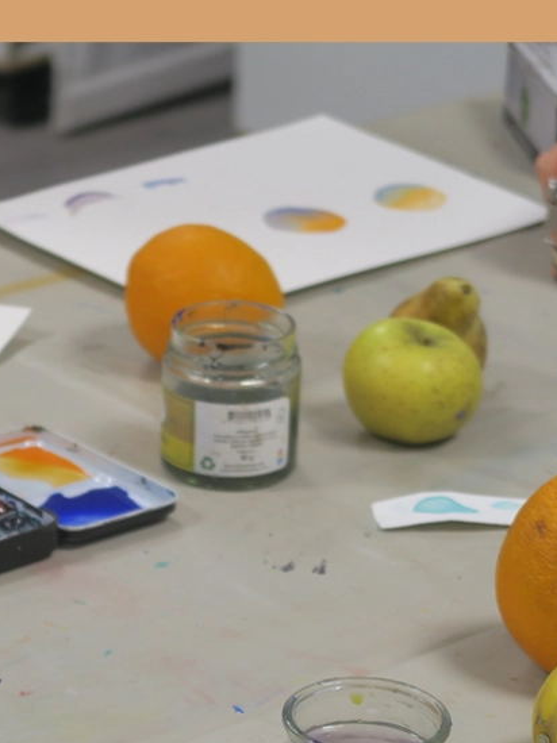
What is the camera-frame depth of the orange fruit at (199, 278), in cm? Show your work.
Opposite edges: (128, 323), (268, 262)
Physical span parallel to the image plane ≈ 8.3 cm
Span in pixels = sqrt((268 - 128)^2 + (323 - 262)^2) = 153 px
Focal length ≈ 3390 px
Depth = focal length * physical span / span in pixels = 3390 * 8.3 / 153 = 183.9 cm
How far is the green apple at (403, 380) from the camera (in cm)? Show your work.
Opposite edges: (342, 380), (483, 380)
Physical span parallel to the image plane ≈ 7.4 cm
Span in pixels = 483 - 342 = 141 px
Depth = focal length * physical span / span in pixels = 3390 * 7.4 / 141 = 177.9 cm
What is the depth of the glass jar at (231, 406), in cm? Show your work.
Opposite edges: (231, 300), (231, 488)
Physical span parallel to the image plane ≈ 9.7 cm
Span in pixels = 488 - 300 = 188 px
Depth = focal length * physical span / span in pixels = 3390 * 9.7 / 188 = 174.9 cm
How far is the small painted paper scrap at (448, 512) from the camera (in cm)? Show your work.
Opposite edges: (371, 511), (521, 507)
Physical span parallel to the image plane ≈ 7.7 cm
Span in pixels = sqrt((521 - 371)^2 + (511 - 507)^2) = 150 px
Depth = focal length * physical span / span in pixels = 3390 * 7.7 / 150 = 174.0 cm
